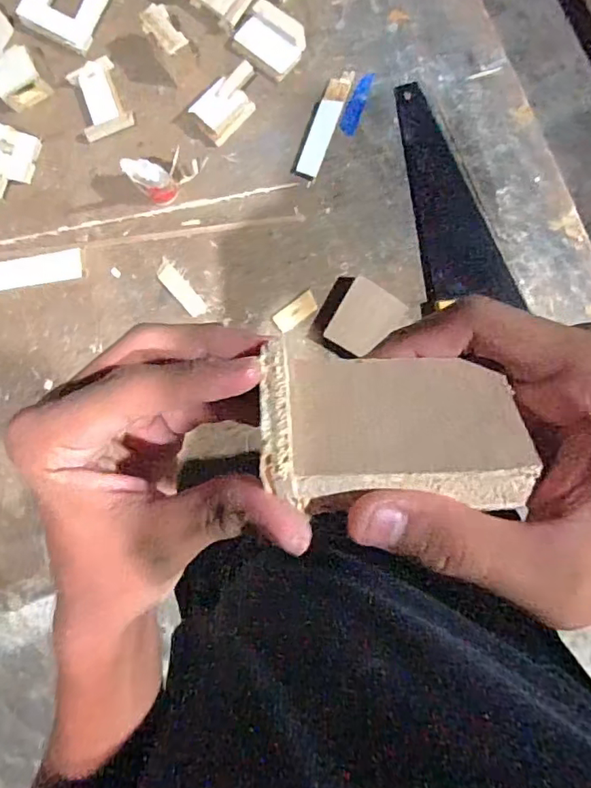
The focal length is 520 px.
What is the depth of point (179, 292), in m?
0.69
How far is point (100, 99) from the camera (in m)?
0.69
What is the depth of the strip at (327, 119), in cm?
66.0
